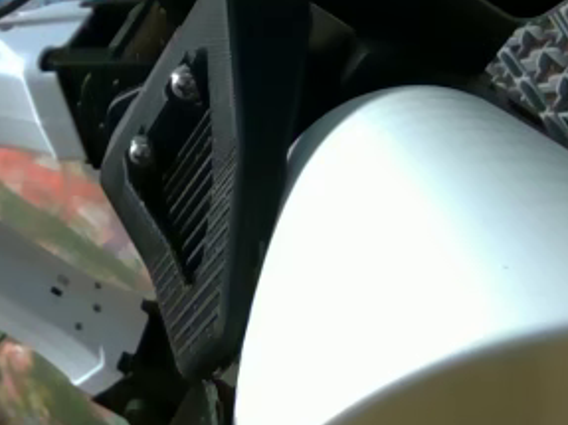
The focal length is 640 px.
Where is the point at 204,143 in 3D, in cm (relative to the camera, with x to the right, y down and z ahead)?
(-1.6, -1.4, 12.4)

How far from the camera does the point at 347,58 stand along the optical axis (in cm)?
15.3

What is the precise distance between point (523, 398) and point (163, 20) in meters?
0.184

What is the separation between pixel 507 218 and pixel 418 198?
1.2cm

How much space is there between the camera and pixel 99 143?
259 millimetres

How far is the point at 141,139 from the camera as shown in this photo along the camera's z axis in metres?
0.148

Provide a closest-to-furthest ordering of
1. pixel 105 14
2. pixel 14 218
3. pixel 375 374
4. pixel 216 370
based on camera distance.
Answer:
pixel 375 374
pixel 216 370
pixel 105 14
pixel 14 218

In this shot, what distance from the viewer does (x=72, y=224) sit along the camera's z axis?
1.131 m

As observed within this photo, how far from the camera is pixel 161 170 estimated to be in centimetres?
14.7

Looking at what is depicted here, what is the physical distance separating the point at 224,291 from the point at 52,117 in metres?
0.186

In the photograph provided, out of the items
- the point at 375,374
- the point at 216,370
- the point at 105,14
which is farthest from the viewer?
the point at 105,14

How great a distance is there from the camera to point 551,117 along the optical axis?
20.46 inches

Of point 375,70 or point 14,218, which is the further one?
point 14,218

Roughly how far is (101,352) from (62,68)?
228 mm

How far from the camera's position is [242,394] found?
0.080m

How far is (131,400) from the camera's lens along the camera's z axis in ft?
1.407

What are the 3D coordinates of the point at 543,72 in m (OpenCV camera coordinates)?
(0.227, -0.125, 0.588)

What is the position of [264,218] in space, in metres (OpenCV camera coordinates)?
(-0.004, 0.001, 0.110)

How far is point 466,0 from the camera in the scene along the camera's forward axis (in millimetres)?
144

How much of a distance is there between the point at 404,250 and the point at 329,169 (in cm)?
3.3

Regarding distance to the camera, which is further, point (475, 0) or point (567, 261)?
point (475, 0)

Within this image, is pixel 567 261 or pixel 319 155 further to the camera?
pixel 319 155
